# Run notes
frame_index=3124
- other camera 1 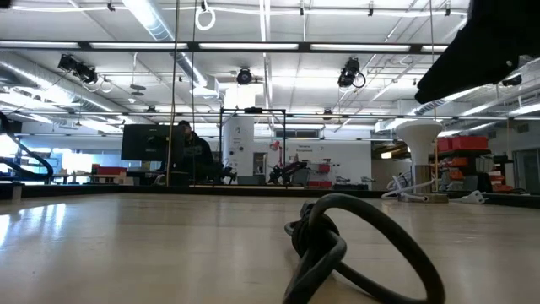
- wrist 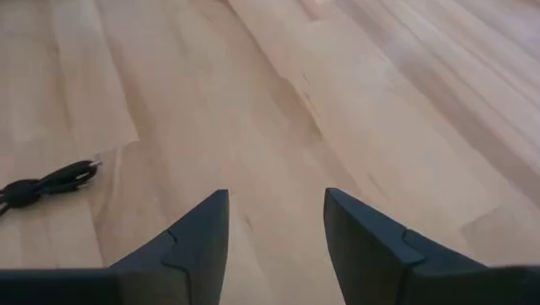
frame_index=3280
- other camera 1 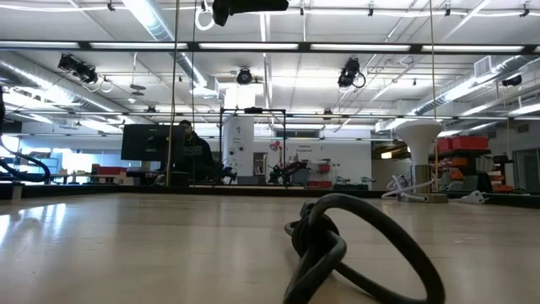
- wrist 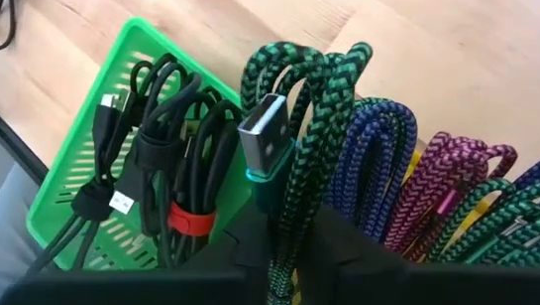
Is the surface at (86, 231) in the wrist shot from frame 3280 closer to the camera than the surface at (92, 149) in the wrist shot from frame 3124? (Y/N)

Y

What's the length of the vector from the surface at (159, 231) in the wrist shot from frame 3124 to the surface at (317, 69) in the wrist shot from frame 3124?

20.3 centimeters

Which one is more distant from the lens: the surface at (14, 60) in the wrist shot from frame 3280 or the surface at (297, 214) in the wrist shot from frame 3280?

The surface at (14, 60) in the wrist shot from frame 3280

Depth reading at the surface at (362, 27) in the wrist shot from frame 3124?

35.2 centimeters

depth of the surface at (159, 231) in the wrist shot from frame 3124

21.5 centimeters

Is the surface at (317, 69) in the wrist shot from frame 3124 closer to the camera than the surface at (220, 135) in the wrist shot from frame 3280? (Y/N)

N

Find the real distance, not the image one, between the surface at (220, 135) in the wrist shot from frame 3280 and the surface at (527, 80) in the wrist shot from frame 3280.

15.1 centimeters

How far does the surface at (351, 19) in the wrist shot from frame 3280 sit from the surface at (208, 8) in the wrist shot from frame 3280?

9.0 centimeters

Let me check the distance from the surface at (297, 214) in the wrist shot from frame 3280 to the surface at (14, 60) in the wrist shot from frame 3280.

31.0 centimeters

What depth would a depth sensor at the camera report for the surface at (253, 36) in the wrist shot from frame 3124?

33.1 centimeters

